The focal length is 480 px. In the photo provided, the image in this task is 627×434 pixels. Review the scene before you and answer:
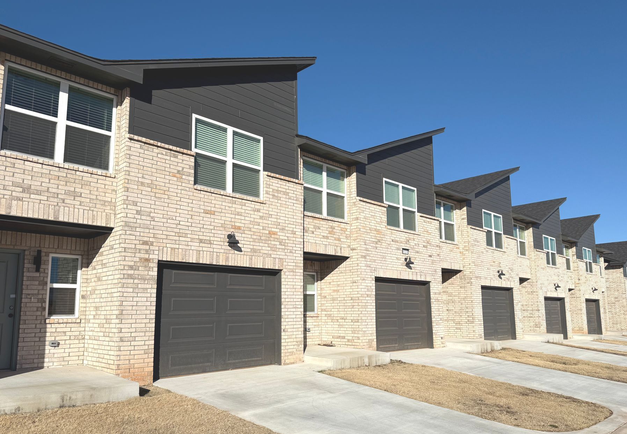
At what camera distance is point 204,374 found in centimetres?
983

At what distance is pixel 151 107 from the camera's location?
32.4ft

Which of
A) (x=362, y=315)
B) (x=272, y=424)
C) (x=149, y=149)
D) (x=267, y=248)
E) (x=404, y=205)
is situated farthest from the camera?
(x=404, y=205)

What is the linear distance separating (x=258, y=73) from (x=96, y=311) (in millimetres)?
6940

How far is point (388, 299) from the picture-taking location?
15.6 meters

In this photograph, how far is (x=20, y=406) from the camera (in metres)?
6.22

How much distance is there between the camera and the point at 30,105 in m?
8.60

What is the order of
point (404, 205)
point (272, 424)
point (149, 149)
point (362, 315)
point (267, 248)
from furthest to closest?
point (404, 205) > point (362, 315) > point (267, 248) > point (149, 149) > point (272, 424)

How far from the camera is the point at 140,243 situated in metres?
9.06

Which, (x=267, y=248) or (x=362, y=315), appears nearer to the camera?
(x=267, y=248)

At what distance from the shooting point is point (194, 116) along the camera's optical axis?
34.9 ft

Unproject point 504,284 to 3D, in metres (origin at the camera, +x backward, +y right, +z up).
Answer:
(-21.56, 8.51, -2.99)

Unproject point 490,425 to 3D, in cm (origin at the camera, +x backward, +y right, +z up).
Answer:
(-750, 276, -324)

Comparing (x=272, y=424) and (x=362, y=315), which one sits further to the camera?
(x=362, y=315)

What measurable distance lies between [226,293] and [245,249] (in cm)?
105

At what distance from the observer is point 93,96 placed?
9497mm

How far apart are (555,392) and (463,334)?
911 centimetres

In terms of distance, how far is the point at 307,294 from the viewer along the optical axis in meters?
15.0

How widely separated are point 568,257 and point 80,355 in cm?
3001

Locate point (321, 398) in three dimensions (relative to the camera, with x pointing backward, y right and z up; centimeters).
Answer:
(-842, 15, -318)

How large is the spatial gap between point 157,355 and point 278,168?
17.4 ft

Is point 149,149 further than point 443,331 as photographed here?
No

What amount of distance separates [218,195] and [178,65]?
9.46 ft
